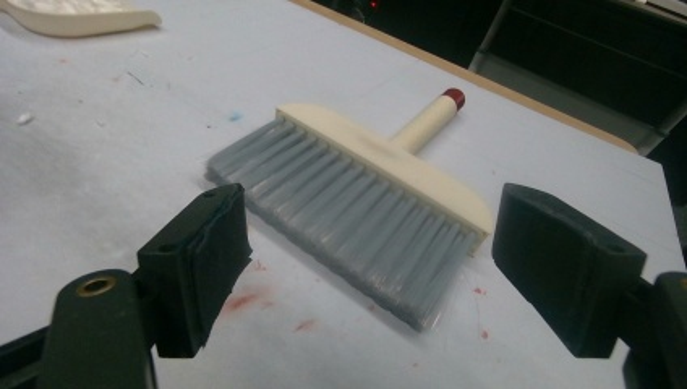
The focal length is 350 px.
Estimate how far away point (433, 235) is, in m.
0.196
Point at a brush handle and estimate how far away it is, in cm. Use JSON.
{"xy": [410, 138], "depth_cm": 26.3}
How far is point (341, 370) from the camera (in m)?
0.147
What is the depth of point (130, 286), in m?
0.062
